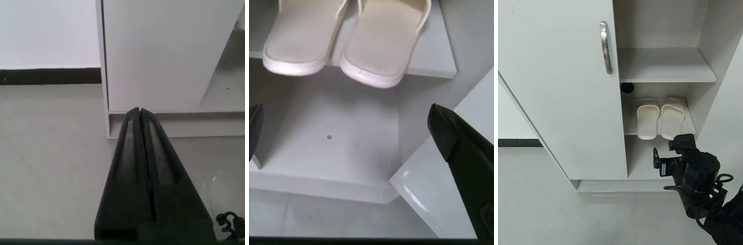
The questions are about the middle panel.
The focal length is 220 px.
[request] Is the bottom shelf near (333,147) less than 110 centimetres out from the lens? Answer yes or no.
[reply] yes
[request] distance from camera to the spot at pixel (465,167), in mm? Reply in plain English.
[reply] The camera sees the spot at pixel (465,167) at a depth of 102 millimetres.
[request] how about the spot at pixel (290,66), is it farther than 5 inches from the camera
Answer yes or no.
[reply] yes
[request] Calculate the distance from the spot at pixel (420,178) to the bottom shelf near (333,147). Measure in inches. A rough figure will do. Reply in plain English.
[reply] The distance of the spot at pixel (420,178) from the bottom shelf near (333,147) is about 7 inches.
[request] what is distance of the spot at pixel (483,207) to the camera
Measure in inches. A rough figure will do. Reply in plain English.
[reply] In this image, the depth of the spot at pixel (483,207) is roughly 4 inches.
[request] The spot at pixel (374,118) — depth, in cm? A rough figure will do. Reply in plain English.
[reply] The estimated depth of the spot at pixel (374,118) from the camera is 48 centimetres.
